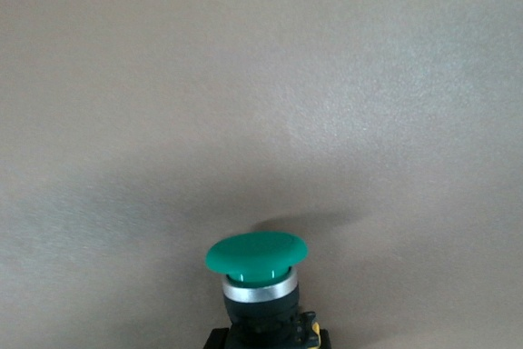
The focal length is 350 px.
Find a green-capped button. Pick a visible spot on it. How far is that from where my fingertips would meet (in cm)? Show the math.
Where the fingertips would meet: pixel (269, 347), depth ≈ 16.4 cm
Green-capped button: pixel (257, 259), depth ≈ 13.2 cm
Ahead = object depth − fingertip depth = 13.2 − 16.4 = -3.2 cm
Right of the fingertips ≈ -0.3 cm
Down from the fingertips ≈ -4.5 cm
Distance = √(ahead² + right² + down²) = √((-3.2)² + (-0.3)² + (-4.5)²) = 5.5 cm
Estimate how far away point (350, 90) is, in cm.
14.6
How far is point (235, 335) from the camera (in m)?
0.14
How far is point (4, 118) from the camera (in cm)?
15.0
